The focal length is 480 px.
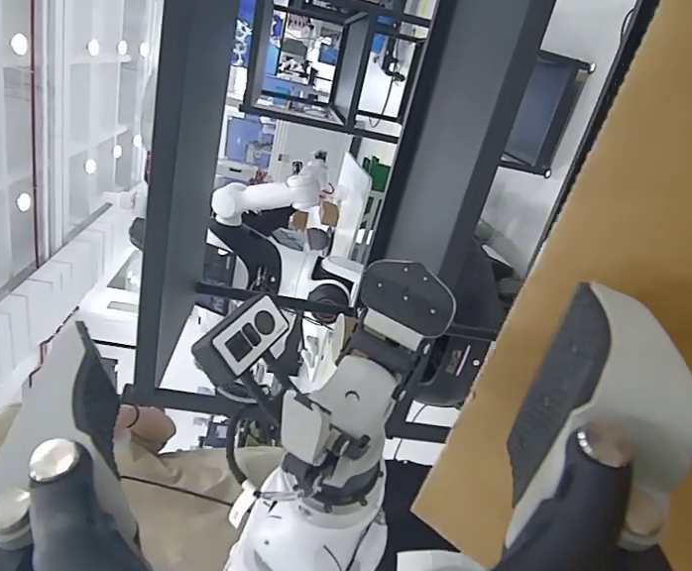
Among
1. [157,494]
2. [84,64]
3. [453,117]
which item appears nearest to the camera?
[453,117]

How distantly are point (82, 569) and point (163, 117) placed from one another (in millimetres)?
448

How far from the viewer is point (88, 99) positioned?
505.9 cm

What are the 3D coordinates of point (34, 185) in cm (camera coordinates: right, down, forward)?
(-334.0, -102.8, 496.9)

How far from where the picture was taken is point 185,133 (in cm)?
48.6

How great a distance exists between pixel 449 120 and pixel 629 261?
1.780ft

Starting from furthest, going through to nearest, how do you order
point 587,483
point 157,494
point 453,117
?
point 157,494
point 453,117
point 587,483

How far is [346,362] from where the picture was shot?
298 millimetres

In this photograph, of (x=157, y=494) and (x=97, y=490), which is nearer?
(x=97, y=490)

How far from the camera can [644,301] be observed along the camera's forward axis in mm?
103

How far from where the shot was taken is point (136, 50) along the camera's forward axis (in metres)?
5.102

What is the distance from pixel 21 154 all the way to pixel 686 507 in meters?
6.165

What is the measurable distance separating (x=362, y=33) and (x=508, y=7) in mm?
924

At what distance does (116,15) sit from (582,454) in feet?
19.941

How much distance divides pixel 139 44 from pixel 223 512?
5645 millimetres

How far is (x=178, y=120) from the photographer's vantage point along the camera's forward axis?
0.449 meters

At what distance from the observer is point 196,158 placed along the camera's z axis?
1.914 ft

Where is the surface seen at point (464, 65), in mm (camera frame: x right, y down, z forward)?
(147, -268, 577)

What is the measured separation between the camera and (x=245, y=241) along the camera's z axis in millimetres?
1521

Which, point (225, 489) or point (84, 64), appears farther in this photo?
point (84, 64)

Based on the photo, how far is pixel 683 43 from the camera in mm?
95

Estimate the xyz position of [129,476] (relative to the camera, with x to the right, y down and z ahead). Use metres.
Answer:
(-0.350, 0.313, 0.775)

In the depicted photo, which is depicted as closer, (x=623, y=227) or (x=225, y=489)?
(x=623, y=227)
